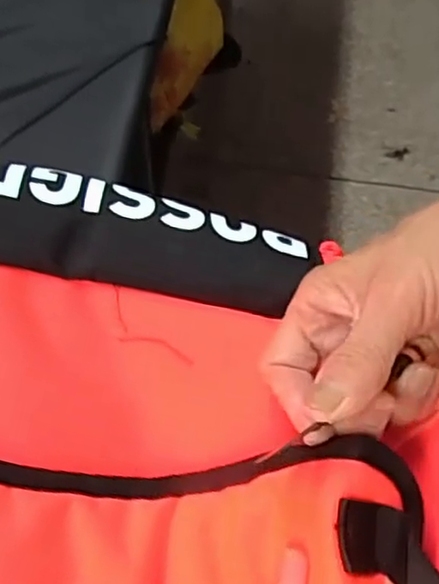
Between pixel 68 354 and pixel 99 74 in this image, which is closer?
pixel 68 354

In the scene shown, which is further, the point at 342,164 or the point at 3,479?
the point at 342,164

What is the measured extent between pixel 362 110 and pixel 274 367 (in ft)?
4.031

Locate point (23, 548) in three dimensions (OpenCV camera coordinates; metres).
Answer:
(-0.078, 0.102, 0.265)

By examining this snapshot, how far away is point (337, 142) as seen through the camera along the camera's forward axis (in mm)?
1365

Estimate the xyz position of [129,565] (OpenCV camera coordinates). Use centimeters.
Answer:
(-3.7, 11.2, 27.6)

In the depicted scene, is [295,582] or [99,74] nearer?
[295,582]

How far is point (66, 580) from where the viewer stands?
0.872 ft

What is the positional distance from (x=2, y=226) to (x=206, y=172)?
40.31 inches

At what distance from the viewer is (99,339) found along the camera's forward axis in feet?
1.064

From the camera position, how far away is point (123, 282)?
0.337 m

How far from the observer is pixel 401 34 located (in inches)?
60.56

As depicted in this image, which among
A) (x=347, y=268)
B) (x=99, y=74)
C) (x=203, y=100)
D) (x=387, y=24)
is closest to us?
(x=347, y=268)

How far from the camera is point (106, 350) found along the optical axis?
0.321 meters

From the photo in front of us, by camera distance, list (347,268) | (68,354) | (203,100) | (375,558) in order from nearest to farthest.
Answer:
1. (375,558)
2. (347,268)
3. (68,354)
4. (203,100)

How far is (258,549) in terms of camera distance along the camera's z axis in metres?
0.280

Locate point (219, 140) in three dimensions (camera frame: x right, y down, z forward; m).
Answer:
(-0.001, -0.307, 1.310)

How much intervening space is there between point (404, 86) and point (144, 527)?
1393 millimetres

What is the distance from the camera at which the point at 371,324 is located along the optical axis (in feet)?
0.841

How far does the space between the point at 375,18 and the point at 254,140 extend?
0.537 metres

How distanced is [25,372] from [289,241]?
15.7 centimetres

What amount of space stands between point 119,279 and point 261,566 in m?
0.149

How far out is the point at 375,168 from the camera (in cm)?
134.6
